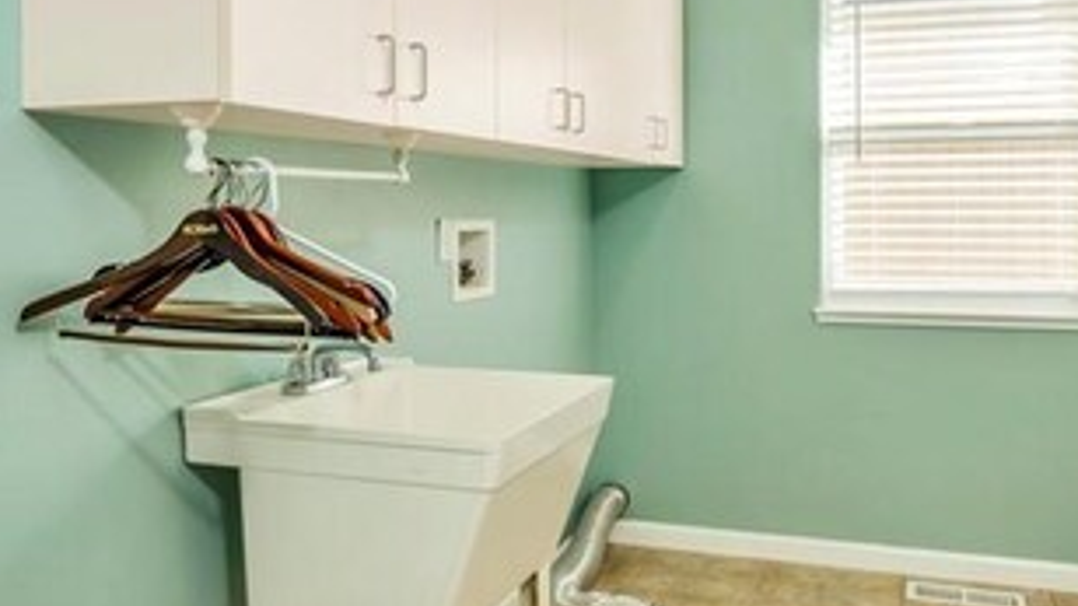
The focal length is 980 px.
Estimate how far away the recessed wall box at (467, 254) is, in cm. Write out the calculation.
Edge pixels: (465, 218), (465, 301)
True size ~ 22.7 cm
Size in pixels = 301 - 218 = 83 px
Distance = focal length * true size / size in pixels = 980 * 22.7 / 83 = 268.0 cm
